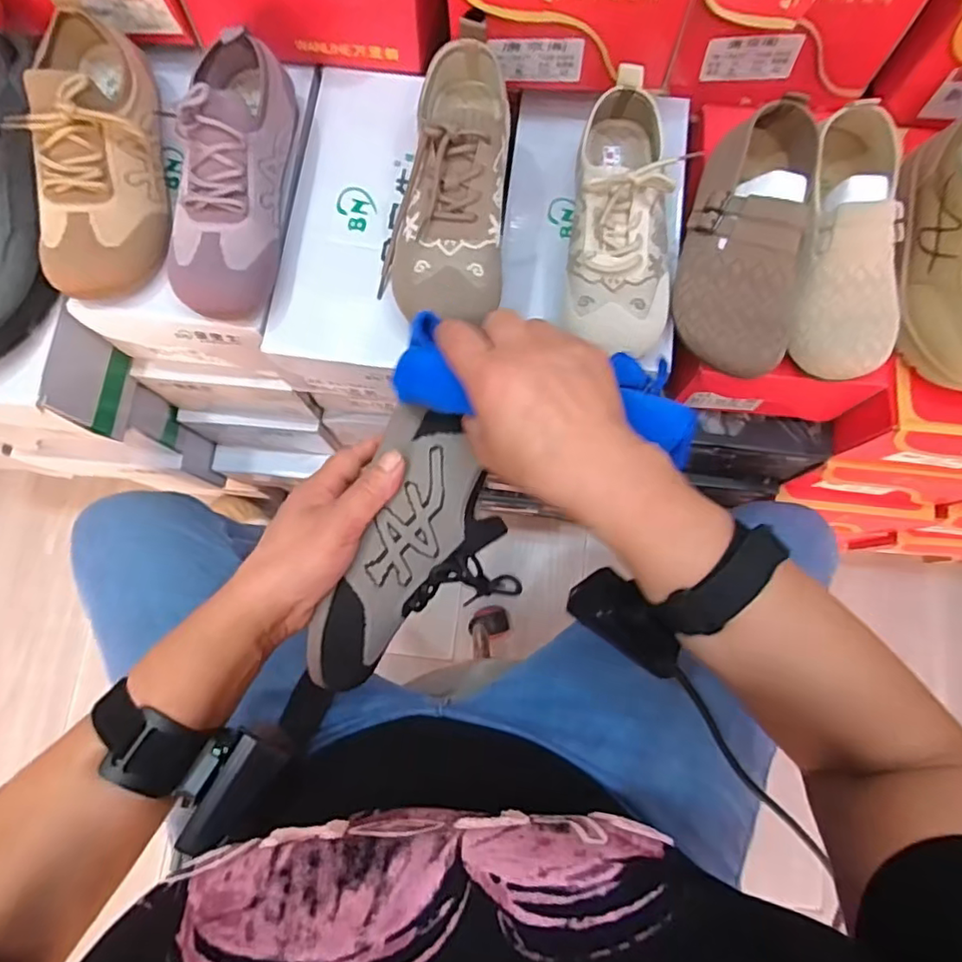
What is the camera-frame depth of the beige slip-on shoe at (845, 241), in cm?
47.1
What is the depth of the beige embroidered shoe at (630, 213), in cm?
46.7
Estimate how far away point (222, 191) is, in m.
0.415
